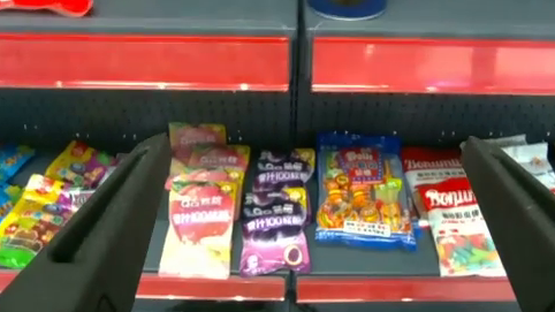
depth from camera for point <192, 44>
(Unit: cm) approximately 28.8 centimeters
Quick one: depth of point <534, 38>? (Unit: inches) approximately 10.8 inches
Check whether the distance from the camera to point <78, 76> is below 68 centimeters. yes
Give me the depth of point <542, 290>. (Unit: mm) approximately 82 millimeters
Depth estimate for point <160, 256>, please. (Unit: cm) approximately 56.5 centimeters
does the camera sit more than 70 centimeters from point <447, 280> no
